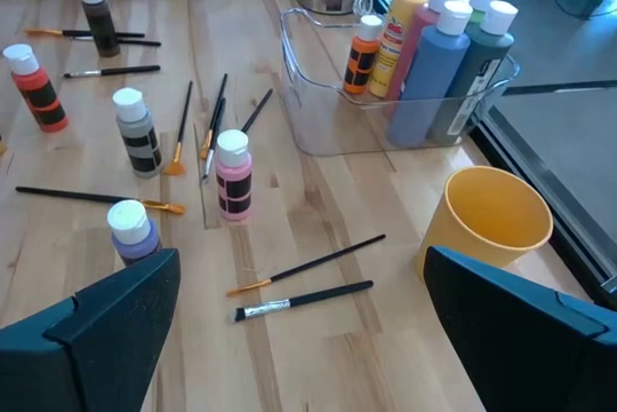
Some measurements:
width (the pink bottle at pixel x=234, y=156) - 3.1 centimeters
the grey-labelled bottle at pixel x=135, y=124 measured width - 3.1 centimeters
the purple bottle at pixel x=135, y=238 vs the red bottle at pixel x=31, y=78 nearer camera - The purple bottle
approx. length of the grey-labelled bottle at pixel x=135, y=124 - 9.9 centimeters
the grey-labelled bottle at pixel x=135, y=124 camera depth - 36.1 centimeters
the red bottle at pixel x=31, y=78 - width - 3.3 centimeters
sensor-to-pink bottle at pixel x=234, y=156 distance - 31.7 centimeters
